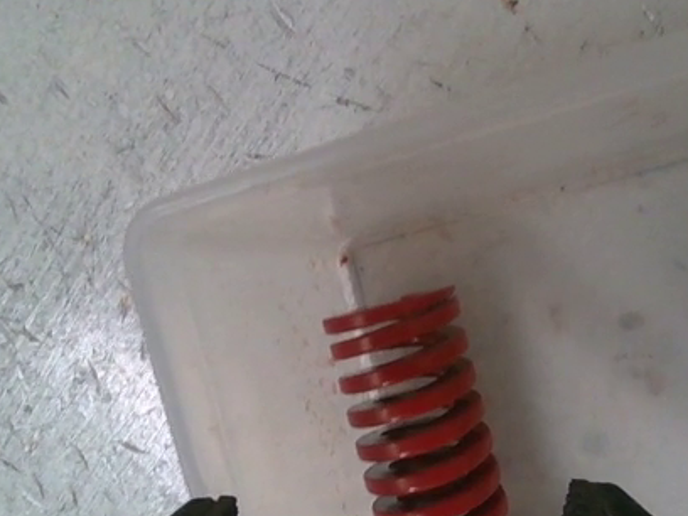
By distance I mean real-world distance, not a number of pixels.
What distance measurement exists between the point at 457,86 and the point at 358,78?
2.4 centimetres

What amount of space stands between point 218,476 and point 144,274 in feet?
0.19

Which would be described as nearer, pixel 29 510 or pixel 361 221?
pixel 361 221

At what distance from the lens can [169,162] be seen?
17.2cm

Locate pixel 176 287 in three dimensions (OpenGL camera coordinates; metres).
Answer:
(-0.044, -0.008, -0.174)

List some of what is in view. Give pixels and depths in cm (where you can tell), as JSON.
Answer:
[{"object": "large spring", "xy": [432, 484], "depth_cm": 12.7}, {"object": "clear tray", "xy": [660, 198]}]

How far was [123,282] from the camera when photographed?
0.18m

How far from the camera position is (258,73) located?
164mm

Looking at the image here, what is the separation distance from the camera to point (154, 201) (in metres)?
0.17

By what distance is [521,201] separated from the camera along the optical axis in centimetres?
14.8

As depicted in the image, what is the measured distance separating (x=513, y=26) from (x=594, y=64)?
0.02 meters

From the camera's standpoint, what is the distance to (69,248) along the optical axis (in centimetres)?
18.2

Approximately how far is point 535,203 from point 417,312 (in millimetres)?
40

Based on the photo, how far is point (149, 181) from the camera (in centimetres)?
17.4

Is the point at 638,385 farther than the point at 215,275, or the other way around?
the point at 215,275

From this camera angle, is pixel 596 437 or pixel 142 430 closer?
pixel 596 437

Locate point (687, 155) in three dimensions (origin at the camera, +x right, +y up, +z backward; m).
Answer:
(0.074, 0.022, -0.138)

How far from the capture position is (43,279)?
185 millimetres
